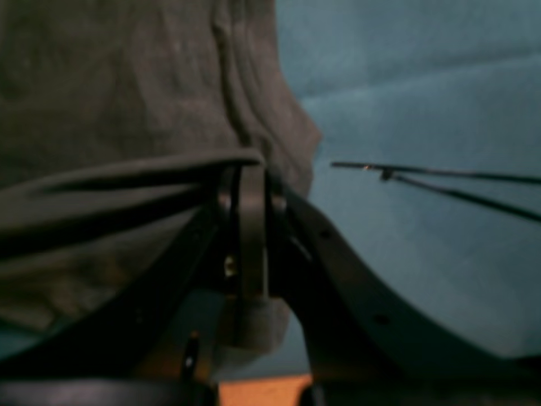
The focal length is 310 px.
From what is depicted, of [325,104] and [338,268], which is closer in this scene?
[338,268]

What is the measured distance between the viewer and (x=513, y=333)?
181 mm

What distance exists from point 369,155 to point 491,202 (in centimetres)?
7.6

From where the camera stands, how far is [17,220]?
14.8 cm

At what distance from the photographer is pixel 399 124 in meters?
0.190

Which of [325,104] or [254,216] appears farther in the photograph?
[325,104]

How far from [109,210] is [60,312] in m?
0.059

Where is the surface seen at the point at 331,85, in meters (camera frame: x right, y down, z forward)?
(0.037, -0.073, 0.193)

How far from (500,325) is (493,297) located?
16 millimetres

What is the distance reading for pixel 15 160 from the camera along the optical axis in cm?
16.3

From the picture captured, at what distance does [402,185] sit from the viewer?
0.188 metres

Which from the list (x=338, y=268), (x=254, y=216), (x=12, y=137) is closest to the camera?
(x=338, y=268)

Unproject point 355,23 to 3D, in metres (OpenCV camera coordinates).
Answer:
(0.053, -0.112, 0.194)

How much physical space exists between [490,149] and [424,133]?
4.0cm

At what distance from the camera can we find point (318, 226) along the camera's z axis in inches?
3.30

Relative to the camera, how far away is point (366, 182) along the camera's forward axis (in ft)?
0.620

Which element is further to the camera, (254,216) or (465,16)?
(465,16)

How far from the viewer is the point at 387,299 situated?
6.1cm

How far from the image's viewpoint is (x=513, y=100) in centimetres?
18.8

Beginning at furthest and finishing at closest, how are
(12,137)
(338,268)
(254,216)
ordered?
1. (12,137)
2. (254,216)
3. (338,268)

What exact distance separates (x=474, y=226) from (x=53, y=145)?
244 millimetres

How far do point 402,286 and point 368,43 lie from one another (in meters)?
0.149

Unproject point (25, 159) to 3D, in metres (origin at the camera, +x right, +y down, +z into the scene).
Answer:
(-0.134, -0.024, 0.163)
